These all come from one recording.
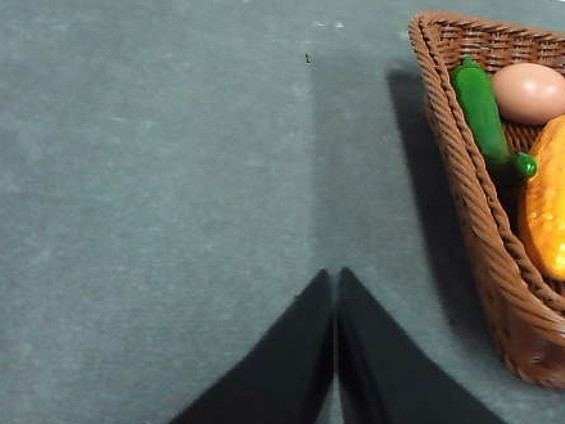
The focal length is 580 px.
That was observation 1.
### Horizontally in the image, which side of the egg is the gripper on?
Left.

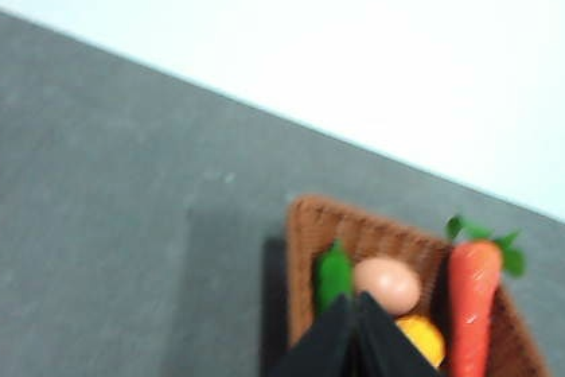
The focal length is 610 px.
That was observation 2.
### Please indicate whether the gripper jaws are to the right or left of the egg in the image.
Left.

